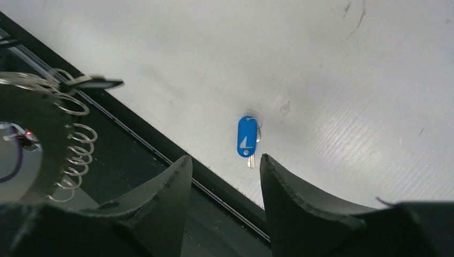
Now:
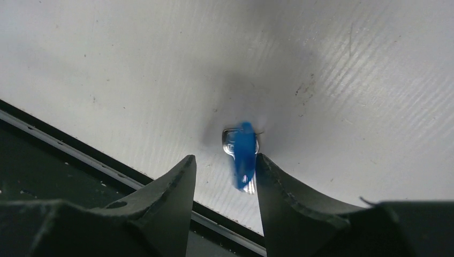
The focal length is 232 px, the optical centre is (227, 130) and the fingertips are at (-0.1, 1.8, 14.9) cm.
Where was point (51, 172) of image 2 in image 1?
[121, 147]
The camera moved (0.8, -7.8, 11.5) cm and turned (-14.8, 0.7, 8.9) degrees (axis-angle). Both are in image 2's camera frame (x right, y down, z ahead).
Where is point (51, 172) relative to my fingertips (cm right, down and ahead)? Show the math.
In image 1: (121, 147)
Lens distortion: small
With the camera's turn undone = (121, 147) rotated by (14.8, -0.7, -8.9) degrees = (116, 104)
Shift in y = 104 - 172 = -68 px
Pixels from centre = 104 - 130 = -26 px
Depth = (focal length * move down - pixels from centre * move ahead) / shift = (232 * (-7.8) - (-26) * 11.5) / (-68) = (-1809.6 - (-299)) / (-68) = -1510.6 / (-68) = 22.2 cm
Right of the camera: about -17.1 cm
Down from the camera: about 4.0 cm
From the fingertips = (right, down, depth) - fingertips = (-17.1, 4.0, 22.2) - (-0.1, 1.8, 14.9) = (-17.0, 2.2, 7.3) cm
Would closing now pinch that exact spot? no
